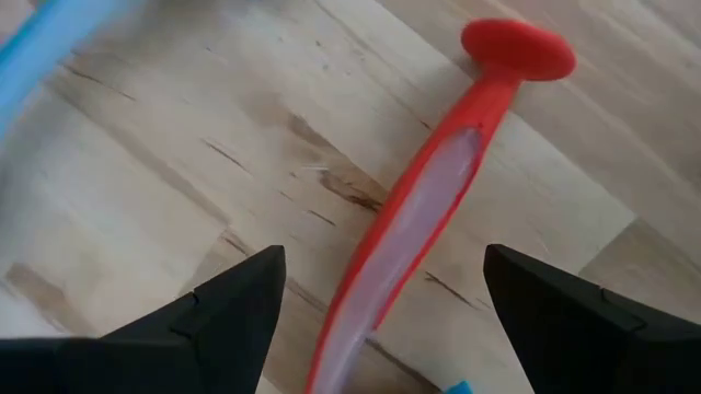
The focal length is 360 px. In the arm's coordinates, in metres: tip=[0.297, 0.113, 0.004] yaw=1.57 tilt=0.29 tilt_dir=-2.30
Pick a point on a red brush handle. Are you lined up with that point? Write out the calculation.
Red brush handle: pixel (412, 236)
Where the gripper would land: (392, 257)
Gap right in the picture ≈ 0.007 m
Gap up in the picture ≈ 0.012 m
Picture right, in the arm's axes = (cos(yaw), sin(yaw)) = (cos(1.57), sin(1.57)) = (0.001, 1.000)
Picture up, in the arm's axes = (-sin(yaw), cos(yaw)) = (-1.000, 0.001)
Move = gap right × picture right + gap up × picture up = 0.007 × (0.001, 1.000) + 0.012 × (-1.000, 0.001) = (-0.012, 0.007) m
Goal = tip + move = (0.297, 0.113) + (-0.012, 0.007) = (0.285, 0.120) m
Distance to move = √((-0.012)² + 0.007²) = 0.014 m
Lined up (within 0.02 m)? 0.014 < 0.02, so yes
